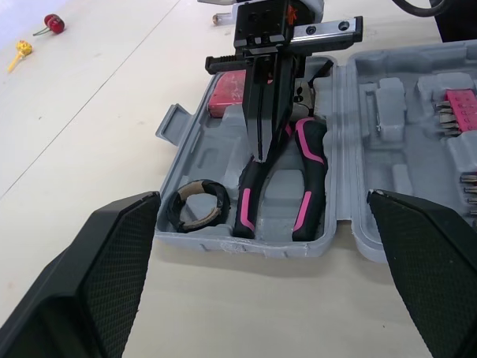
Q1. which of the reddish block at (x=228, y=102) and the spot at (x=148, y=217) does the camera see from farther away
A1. The reddish block at (x=228, y=102), it's more distant.

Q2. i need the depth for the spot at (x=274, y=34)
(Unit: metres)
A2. Depth: 0.19 m.

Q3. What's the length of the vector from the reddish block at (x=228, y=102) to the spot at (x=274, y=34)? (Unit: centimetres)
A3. Straight line: 10 cm.

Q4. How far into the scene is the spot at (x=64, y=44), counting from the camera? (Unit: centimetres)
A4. Its depth is about 58 cm.

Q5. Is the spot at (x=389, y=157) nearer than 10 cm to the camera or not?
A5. No

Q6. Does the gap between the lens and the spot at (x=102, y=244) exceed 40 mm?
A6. Yes

